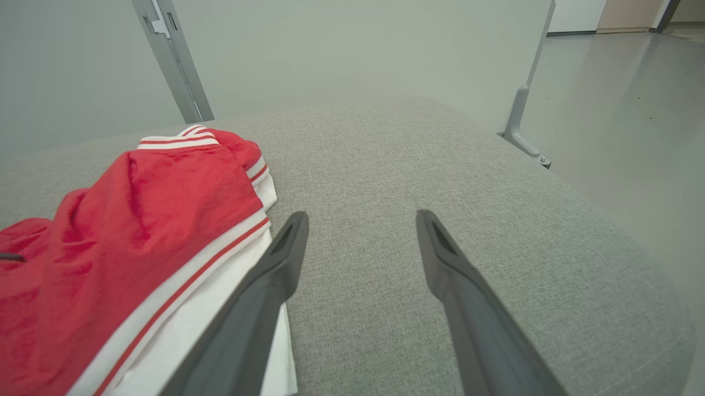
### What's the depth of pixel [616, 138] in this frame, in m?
I'd say 1.302 m.

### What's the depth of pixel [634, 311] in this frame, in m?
I'd say 0.170 m.

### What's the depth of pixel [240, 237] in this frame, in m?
I'd say 0.202 m.

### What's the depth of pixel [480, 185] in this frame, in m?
I'd say 0.269 m.

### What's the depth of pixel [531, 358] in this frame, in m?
I'd say 0.055 m.

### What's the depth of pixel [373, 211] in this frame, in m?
I'd say 0.240 m.

